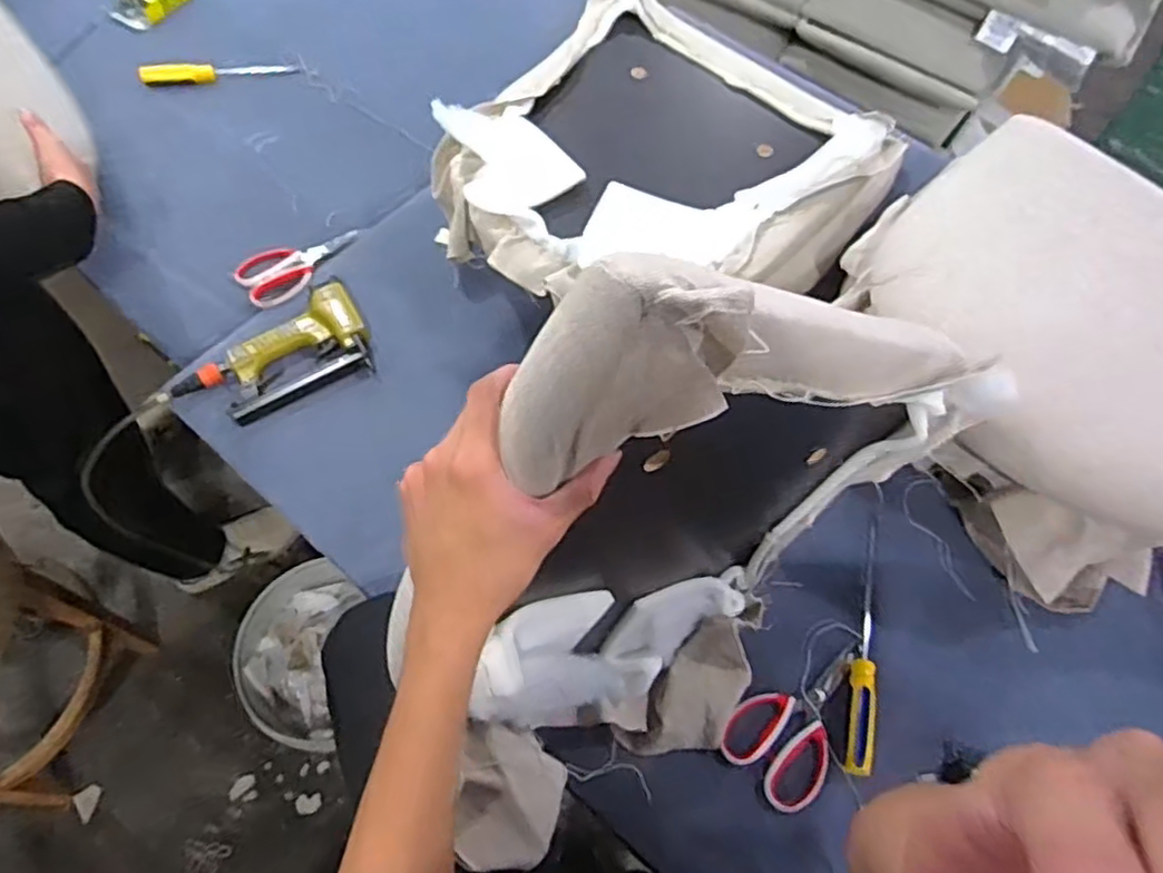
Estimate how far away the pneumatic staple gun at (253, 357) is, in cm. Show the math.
Edges: (166, 395), (351, 295)
Physical span ≈ 26.6 cm
Span in the image = √((351 − 166)² + (395 − 295)²) = 210 px
Focal length ≈ 740 px
Distance = focal length × physical span ÷ span in the image = 740 × 26.6 ÷ 210 = 93.7 cm
